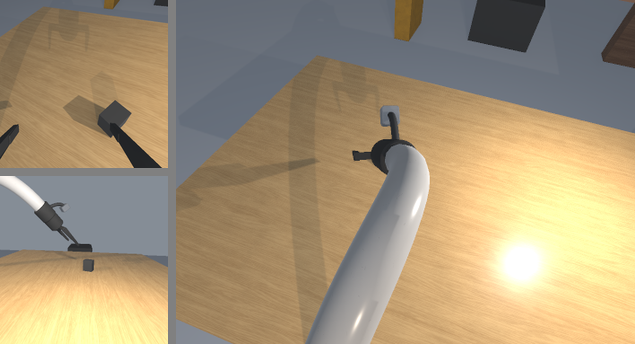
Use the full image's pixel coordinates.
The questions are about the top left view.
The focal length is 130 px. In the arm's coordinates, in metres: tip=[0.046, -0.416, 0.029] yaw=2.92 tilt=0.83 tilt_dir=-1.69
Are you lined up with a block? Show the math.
Block: pixel (113, 116)
Where the gripper would land if lowered vertically: (73, 148)
Error right in the picture ≈ 0.076 m
Error up in the picture ≈ 0.037 m
Picture right, in the arm's axes = (cos(yaw), sin(yaw)) = (cos(2.92), sin(2.92)) = (-0.976, 0.220)
Picture up, in the arm's axes = (-sin(yaw), cos(yaw)) = (-0.220, -0.976)
Move = error right · picture right + error up · picture up = 0.076 · (-0.976, 0.220) + 0.037 · (-0.220, -0.976) = (-0.082, -0.019) m
Goal = tip + move = (0.046, -0.416) + (-0.082, -0.019) = (-0.036, -0.435) m
Distance to move = √((-0.082)² + (-0.019)²) = 0.084 m
Lined up (within 0.02 m)? 0.084 ≥ 0.02, so no
